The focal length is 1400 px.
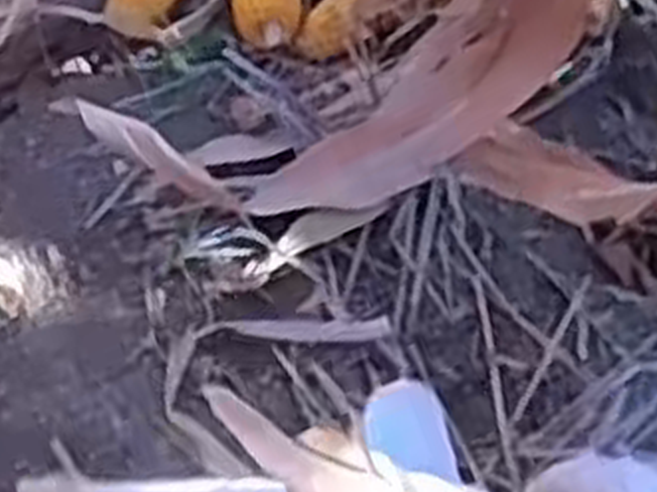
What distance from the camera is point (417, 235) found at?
3.245 feet

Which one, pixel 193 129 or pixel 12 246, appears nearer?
pixel 12 246

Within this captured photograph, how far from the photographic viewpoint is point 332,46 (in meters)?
1.092

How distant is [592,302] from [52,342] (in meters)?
0.370

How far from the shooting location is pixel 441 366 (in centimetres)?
93.0

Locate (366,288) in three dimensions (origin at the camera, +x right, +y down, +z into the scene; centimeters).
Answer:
(2.6, 3.0, 98.6)

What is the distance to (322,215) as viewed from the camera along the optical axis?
991 mm

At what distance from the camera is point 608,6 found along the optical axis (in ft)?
3.792

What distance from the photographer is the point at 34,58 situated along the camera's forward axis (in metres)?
1.095

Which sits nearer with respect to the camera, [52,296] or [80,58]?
[52,296]

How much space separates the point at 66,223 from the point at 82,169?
0.179 feet

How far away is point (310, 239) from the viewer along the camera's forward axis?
0.989 metres

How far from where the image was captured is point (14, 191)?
1.009 meters

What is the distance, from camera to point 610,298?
98.1 centimetres

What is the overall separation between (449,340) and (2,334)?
0.977ft

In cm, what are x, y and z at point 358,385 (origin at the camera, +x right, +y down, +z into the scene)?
(1.9, 9.2, 93.1)

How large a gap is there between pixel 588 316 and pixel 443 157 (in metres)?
0.149

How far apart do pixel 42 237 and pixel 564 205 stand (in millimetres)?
356

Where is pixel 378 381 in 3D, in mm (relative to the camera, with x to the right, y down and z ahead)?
(32, 90, 933)

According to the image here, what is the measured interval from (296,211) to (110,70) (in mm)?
209
